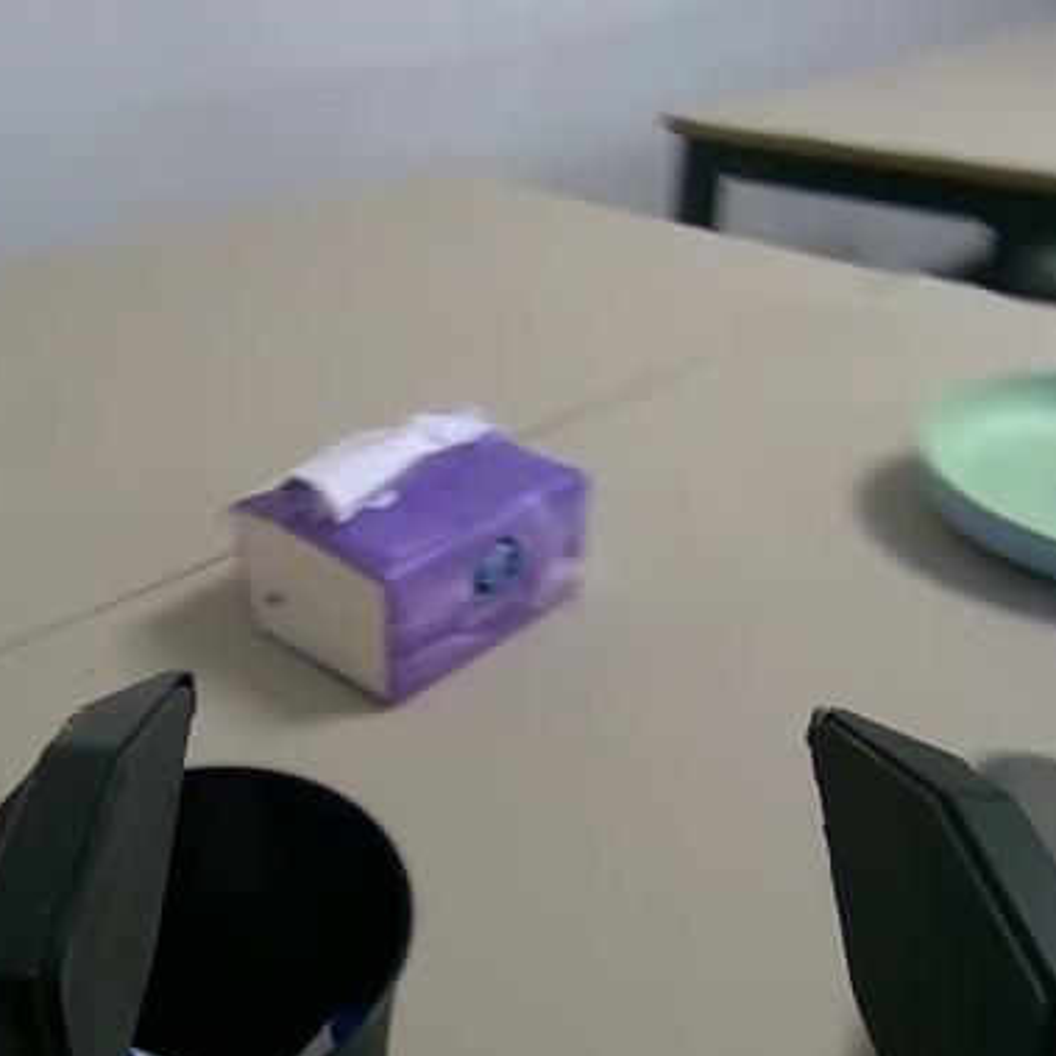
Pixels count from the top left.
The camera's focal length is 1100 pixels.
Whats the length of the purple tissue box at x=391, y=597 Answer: About 0.145 m.
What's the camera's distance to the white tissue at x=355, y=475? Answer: About 0.432 m.
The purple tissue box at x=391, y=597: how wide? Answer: About 0.079 m.
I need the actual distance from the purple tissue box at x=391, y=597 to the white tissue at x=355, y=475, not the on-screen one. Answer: About 0.057 m.
